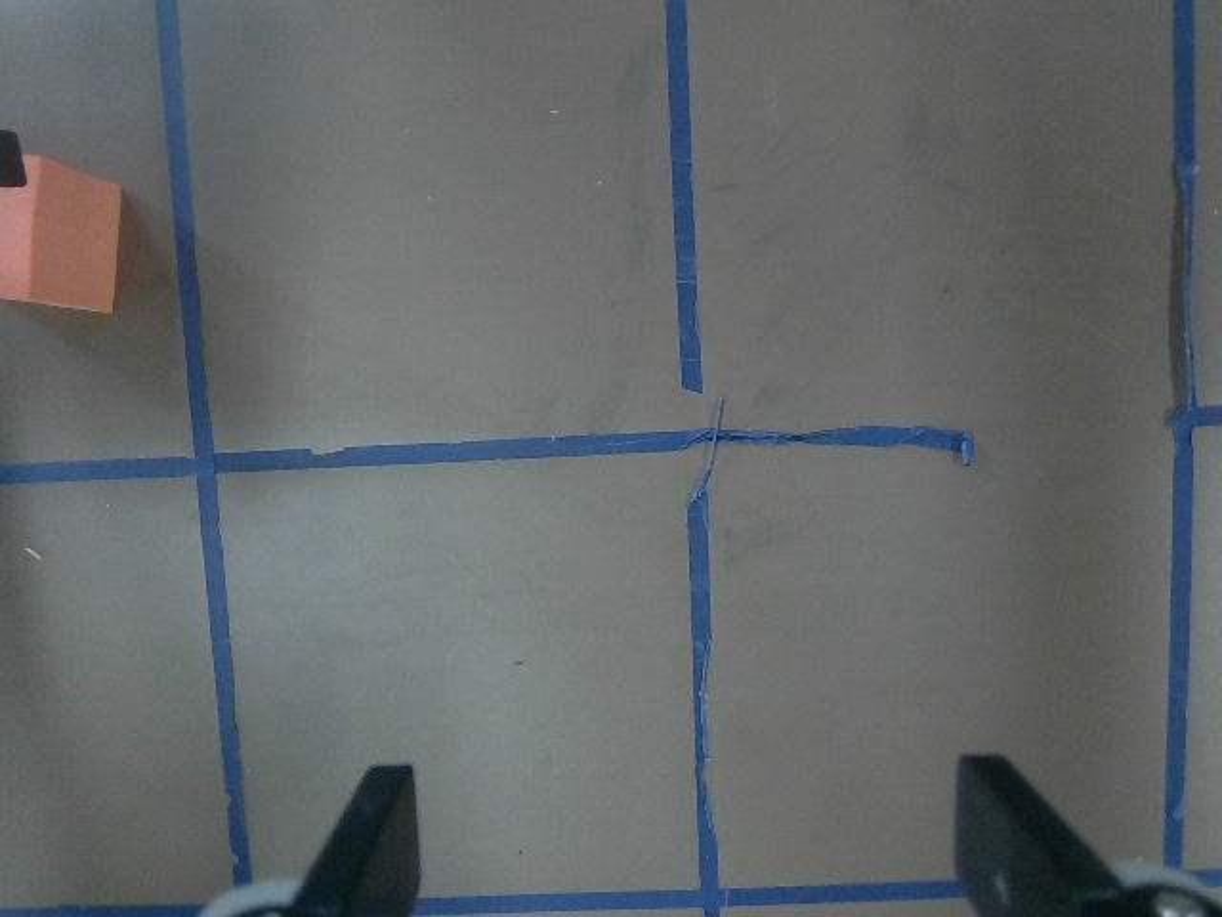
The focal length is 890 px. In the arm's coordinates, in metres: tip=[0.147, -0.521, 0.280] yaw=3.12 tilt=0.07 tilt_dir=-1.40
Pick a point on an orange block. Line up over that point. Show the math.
Orange block: pixel (58, 220)
Where the gripper would land: (652, 559)
Gap right in the image: about -0.260 m
Gap up in the image: about 0.162 m
Image right, in the arm's axes = (cos(yaw), sin(yaw)) = (cos(3.12), sin(3.12)) = (-1.000, 0.022)
Image up, in the arm's axes = (-sin(yaw), cos(yaw)) = (-0.022, -1.000)
Move = gap right * image right + gap up * image up = -0.260 * (-1.000, 0.022) + 0.162 * (-0.022, -1.000) = (0.256, -0.168) m
New position = tip + move = (0.147, -0.521) + (0.256, -0.168) = (0.403, -0.689) m
Distance to move = sqrt(0.256^2 + (-0.168)^2) = 0.306 m
Lined up to begin with (within 0.02 m)? 0.306 >= 0.02, so no
